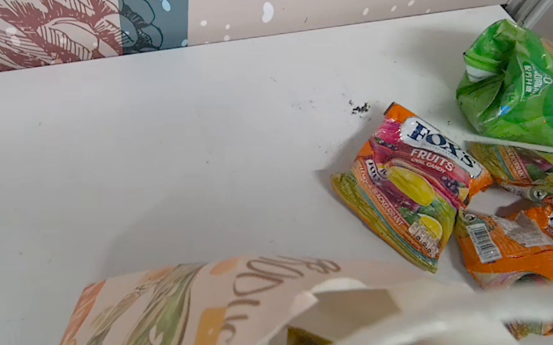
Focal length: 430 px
Compute the depth of point x=68, y=129 in camera coordinates.
a) 0.452 m
b) 0.964 m
a) 0.452 m

What's the camera's distance to point x=116, y=117?
a) 0.475 m
b) 0.286 m
c) 0.172 m
a) 0.475 m

Is the separation between point x=406, y=62 and the camera under 0.33 m?
a) No
b) Yes
a) No

Depth reading at point x=68, y=133?
a) 0.449 m
b) 0.147 m
c) 0.084 m
d) 0.257 m
a) 0.449 m

